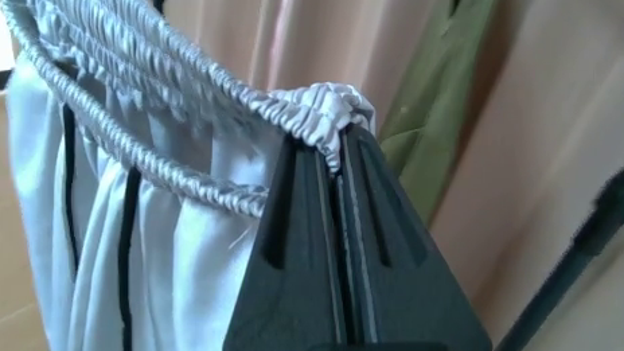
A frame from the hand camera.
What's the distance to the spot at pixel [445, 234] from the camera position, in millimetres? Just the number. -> 733
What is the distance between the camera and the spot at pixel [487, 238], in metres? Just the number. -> 0.689
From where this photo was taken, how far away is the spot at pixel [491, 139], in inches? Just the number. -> 24.4
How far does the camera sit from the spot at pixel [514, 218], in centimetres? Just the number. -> 65.3
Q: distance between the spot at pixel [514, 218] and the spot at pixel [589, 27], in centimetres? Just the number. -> 27.8
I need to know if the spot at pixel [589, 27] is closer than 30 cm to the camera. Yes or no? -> No.
